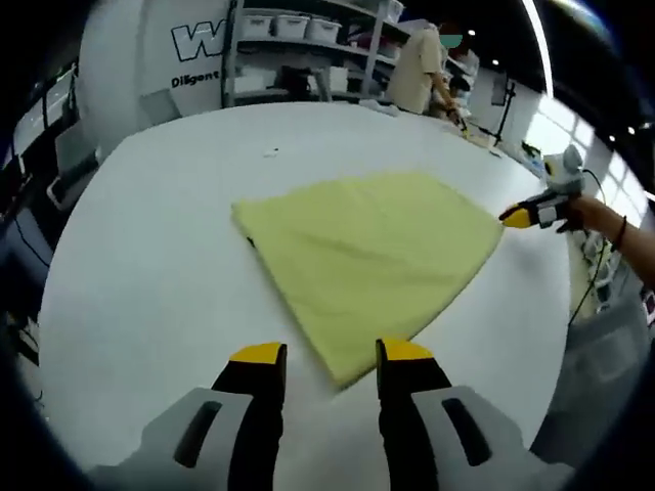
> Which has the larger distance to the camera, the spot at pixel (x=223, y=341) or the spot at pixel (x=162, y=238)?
spot at pixel (x=162, y=238)
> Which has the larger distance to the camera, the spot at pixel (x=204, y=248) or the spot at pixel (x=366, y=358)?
spot at pixel (x=204, y=248)
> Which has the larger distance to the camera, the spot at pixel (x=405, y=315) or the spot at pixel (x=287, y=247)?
spot at pixel (x=287, y=247)
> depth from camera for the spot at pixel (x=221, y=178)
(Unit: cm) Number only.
35.3
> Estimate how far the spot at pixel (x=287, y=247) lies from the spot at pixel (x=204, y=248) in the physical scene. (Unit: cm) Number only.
10.7
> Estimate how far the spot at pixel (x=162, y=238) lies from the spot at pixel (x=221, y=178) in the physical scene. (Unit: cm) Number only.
16.6
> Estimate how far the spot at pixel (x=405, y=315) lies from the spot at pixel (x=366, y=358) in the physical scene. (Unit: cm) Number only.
5.3
